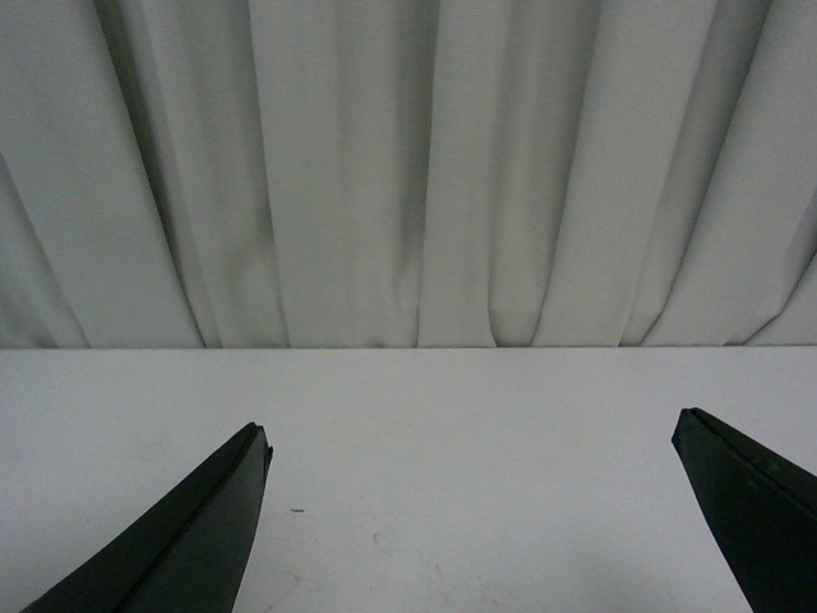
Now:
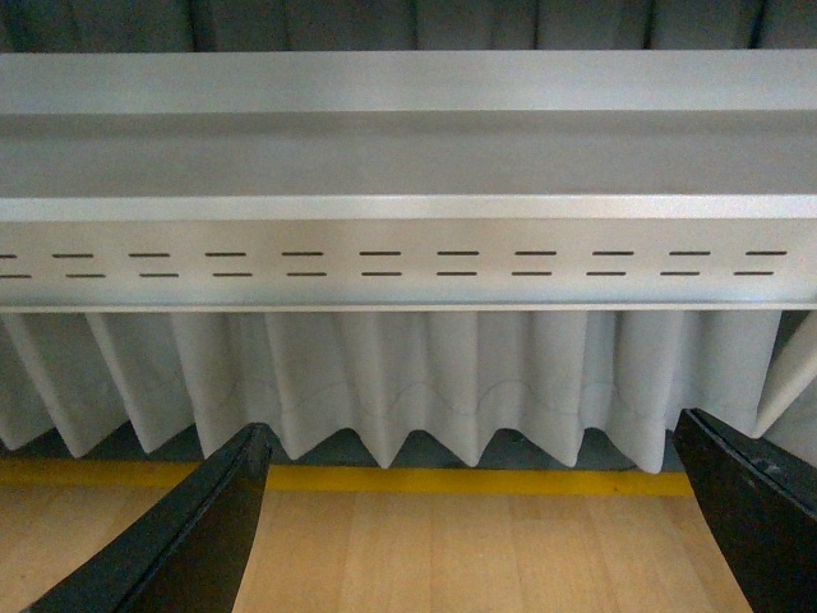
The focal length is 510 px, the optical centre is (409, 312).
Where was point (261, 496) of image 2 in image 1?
on the gripper
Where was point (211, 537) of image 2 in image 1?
on the gripper
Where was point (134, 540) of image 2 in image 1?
on the gripper
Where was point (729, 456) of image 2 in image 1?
on the gripper
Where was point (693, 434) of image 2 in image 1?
on the gripper
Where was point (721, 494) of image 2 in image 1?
on the gripper
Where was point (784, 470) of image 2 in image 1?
on the gripper
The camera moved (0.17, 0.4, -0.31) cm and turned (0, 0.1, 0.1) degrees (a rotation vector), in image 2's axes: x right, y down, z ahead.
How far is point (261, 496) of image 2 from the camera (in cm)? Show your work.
Same point in image 1: it moves with the camera, so can't triangulate
Depth: about 9.7 cm
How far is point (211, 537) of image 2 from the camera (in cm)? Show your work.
Same point in image 1: it moves with the camera, so can't triangulate
Depth: about 7.7 cm
